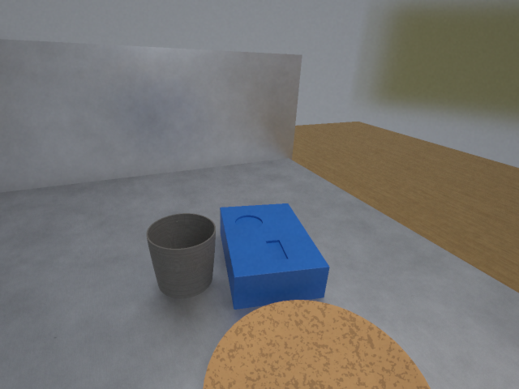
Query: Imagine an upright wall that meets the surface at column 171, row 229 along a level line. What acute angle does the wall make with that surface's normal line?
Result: 86 degrees
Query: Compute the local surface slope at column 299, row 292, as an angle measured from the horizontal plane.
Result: 90 degrees
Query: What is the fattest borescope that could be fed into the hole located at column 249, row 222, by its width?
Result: 4.1 centimetres
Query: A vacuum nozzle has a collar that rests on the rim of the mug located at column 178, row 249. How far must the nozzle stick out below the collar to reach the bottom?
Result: 7.2 centimetres
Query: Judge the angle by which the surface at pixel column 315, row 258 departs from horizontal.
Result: 0 degrees
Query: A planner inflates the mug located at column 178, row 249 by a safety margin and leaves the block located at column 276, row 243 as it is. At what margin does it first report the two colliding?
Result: 1.6 centimetres
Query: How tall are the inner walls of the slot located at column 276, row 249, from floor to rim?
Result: 0.4 centimetres
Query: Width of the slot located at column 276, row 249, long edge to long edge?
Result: 1.9 centimetres
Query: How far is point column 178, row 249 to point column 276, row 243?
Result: 13.4 centimetres
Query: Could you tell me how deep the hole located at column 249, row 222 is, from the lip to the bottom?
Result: 0.3 centimetres
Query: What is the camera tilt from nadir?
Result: 65 degrees
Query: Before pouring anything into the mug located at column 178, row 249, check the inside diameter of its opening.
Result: 7.8 centimetres
